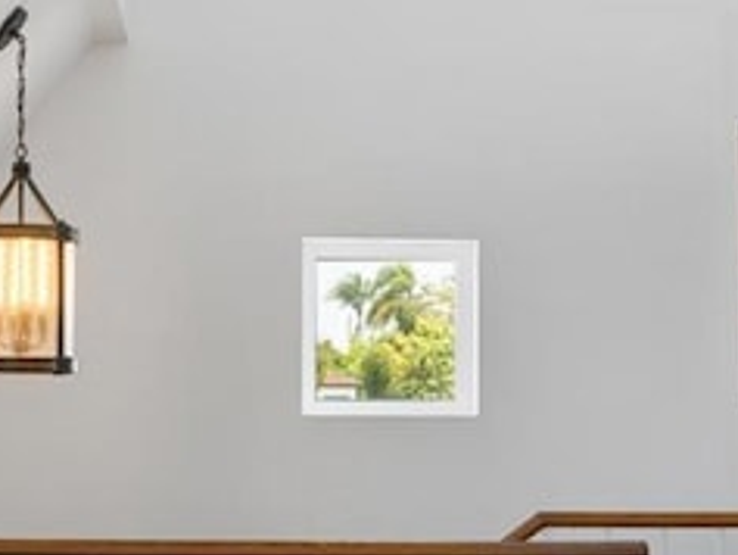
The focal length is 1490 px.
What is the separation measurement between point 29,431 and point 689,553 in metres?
2.32

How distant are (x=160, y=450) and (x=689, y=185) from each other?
6.69 ft

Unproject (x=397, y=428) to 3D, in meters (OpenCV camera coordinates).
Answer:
(0.10, 0.53, 5.18)

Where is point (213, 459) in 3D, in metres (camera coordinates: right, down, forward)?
(-0.54, 0.63, 5.11)

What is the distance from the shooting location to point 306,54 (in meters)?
5.17

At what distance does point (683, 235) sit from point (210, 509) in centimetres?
189

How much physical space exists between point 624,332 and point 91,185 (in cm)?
191

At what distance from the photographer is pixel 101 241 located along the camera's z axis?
5092mm

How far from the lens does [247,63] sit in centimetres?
515

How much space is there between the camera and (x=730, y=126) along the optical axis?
5.23 meters

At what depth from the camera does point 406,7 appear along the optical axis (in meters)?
5.21

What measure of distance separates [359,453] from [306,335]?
0.45 metres

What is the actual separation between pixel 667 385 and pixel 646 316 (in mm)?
249

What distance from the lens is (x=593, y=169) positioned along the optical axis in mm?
5256

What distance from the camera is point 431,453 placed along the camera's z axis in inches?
204

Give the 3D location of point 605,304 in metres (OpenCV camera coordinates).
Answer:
(0.81, 0.10, 5.26)

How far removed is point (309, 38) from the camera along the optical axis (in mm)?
5170

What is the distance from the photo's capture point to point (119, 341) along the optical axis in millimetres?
5094
